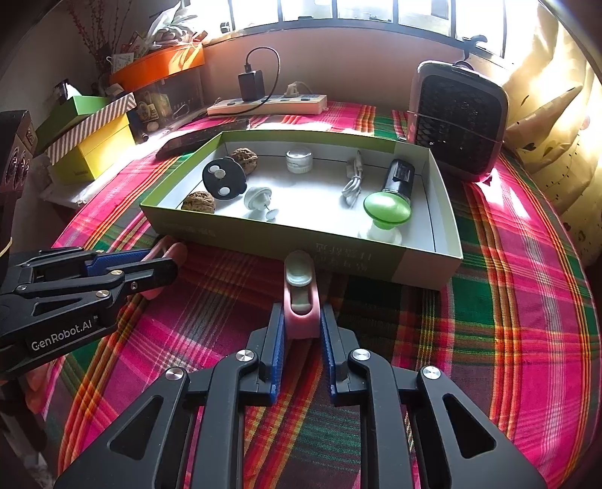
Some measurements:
Depth of point (x=370, y=387) from the viewer? Answer in inches. Tell me briefly.
=> Roughly 2.4 inches.
Depth of point (x=341, y=173) from the viewer? Answer in inches. Tell me briefly.
=> Roughly 8.6 inches.
Depth of point (x=286, y=305) from the viewer? Answer in inches. Tell me briefly.
=> Roughly 4.4 inches.
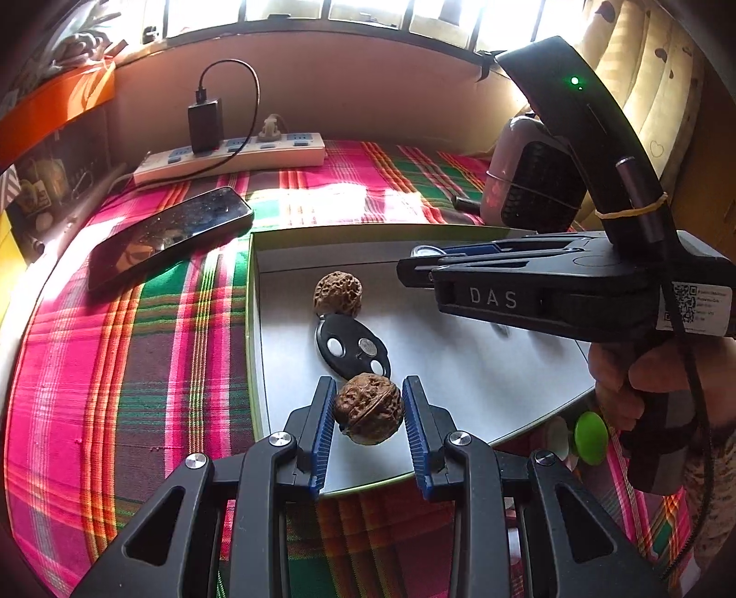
Depth of point (x=268, y=179) from the viewer? Answer in inches. Tell me briefly.
=> Roughly 10.8 inches.
Depth of point (x=534, y=399) from the viewer? Answer in inches. Tell me briefly.
=> Roughly 6.0 inches.
Depth of point (x=249, y=92) from the viewer? Answer in inches. Tell me briefly.
=> Roughly 12.8 inches.
